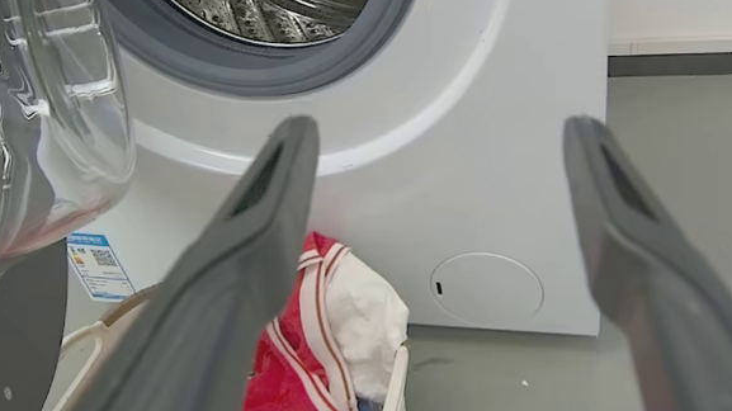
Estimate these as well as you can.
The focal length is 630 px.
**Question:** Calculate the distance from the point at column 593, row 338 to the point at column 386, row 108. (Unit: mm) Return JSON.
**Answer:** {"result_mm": 351}

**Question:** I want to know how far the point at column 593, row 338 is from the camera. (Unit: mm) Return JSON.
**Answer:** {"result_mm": 689}

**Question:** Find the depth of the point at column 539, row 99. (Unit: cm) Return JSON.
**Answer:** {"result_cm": 48.7}

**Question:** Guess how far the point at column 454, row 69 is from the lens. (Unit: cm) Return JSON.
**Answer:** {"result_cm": 50.6}

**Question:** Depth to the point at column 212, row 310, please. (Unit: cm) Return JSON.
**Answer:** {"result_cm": 8.3}

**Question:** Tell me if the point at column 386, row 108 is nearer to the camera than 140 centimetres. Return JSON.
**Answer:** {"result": true}

